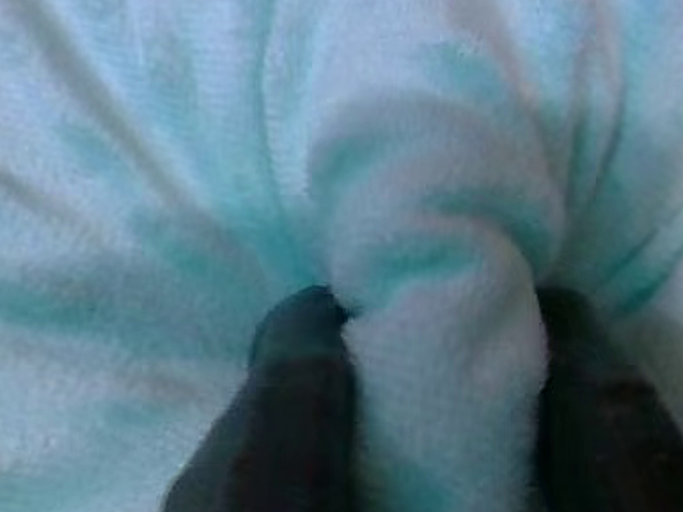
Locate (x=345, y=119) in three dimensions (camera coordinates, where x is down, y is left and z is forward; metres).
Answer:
(-0.016, -0.001, 0.085)

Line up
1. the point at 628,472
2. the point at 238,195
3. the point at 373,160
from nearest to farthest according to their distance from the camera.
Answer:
the point at 628,472 < the point at 373,160 < the point at 238,195

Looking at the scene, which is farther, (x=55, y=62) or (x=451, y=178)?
(x=55, y=62)

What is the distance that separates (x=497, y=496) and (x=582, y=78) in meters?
0.057

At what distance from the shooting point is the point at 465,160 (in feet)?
0.254

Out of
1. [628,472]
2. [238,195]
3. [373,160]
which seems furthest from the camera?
[238,195]

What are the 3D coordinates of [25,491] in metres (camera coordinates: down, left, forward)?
(0.027, 0.037, 0.085)

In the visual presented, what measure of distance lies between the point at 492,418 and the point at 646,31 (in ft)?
0.199

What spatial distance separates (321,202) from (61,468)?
0.145ft

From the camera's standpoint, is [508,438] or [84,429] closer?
[508,438]

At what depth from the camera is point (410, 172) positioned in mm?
76

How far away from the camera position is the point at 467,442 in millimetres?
64

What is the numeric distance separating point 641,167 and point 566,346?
0.123 feet

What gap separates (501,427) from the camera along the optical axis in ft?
0.216

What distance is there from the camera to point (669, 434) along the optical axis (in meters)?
0.062

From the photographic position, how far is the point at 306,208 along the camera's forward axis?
0.093 metres

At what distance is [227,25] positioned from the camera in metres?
0.101

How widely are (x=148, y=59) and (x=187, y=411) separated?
50 mm

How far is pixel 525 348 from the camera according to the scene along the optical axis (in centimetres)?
7.0

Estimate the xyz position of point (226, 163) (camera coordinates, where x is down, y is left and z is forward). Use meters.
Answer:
(-0.013, 0.016, 0.100)

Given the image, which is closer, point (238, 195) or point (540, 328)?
point (540, 328)

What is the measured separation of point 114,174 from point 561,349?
0.064 metres

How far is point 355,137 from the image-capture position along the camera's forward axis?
0.271ft
